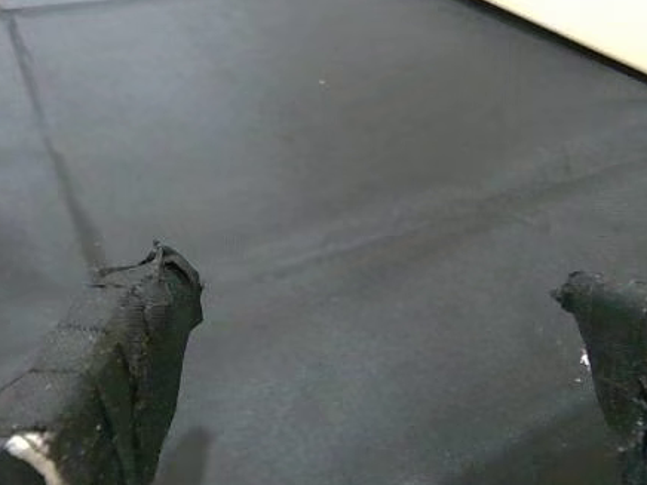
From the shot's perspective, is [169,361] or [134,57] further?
[134,57]

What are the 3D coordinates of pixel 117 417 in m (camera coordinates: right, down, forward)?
(-0.024, 0.020, 0.072)

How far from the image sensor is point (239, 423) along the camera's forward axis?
14.3 centimetres

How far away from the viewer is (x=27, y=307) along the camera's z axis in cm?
16.5

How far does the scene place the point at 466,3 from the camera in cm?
32.3

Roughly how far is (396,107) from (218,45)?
3.69 inches

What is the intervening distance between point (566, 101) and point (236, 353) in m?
0.182

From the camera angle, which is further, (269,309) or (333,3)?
(333,3)

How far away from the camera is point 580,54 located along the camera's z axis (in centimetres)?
28.5

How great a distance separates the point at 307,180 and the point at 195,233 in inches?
1.76

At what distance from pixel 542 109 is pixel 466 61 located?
4.7 cm

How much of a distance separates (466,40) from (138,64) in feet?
0.513

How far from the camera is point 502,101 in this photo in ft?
0.829

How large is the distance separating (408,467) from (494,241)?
0.082 m

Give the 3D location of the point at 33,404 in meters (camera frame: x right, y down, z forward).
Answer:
(-0.029, 0.016, 0.063)

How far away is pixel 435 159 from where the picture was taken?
8.73 inches

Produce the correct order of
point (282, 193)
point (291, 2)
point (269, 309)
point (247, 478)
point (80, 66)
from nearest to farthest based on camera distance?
1. point (247, 478)
2. point (269, 309)
3. point (282, 193)
4. point (80, 66)
5. point (291, 2)

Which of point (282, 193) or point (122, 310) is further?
point (282, 193)

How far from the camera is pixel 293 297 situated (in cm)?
17.1

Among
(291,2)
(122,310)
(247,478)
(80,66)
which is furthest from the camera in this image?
(291,2)

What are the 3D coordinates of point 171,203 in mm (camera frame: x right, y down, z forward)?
(-50, -13, 198)

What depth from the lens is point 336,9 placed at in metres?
0.314

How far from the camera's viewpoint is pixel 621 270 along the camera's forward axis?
183 millimetres
